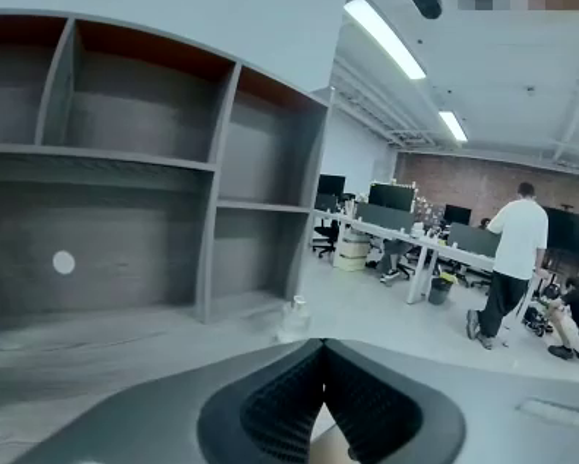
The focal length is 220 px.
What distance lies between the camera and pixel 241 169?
1.827ft

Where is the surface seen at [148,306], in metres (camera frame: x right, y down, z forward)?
(-0.349, 0.180, 0.491)

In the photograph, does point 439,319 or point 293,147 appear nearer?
point 293,147

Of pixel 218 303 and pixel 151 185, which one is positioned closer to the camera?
pixel 151 185

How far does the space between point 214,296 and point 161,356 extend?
251mm

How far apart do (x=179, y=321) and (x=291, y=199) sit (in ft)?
1.387

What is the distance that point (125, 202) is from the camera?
1.383 ft

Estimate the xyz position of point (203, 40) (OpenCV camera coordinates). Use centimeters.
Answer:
(-20.9, -43.4, 40.3)

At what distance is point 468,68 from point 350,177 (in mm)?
2909

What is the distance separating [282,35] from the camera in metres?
0.499

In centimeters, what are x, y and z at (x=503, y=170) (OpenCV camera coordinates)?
(406.5, -121.5, 298.4)

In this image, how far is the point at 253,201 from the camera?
600mm

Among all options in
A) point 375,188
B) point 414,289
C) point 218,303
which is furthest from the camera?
point 375,188

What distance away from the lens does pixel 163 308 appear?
499mm

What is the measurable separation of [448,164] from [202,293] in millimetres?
5133

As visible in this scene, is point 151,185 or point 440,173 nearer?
point 151,185

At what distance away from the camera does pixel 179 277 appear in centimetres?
53.1

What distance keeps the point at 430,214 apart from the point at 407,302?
1.071 m

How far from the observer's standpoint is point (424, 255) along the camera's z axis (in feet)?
6.900

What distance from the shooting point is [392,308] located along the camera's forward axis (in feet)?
6.893

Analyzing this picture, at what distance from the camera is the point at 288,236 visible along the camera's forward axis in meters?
0.638

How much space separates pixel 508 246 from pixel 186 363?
7.185 feet

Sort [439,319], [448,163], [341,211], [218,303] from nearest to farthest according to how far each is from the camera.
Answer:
[218,303] < [439,319] < [341,211] < [448,163]
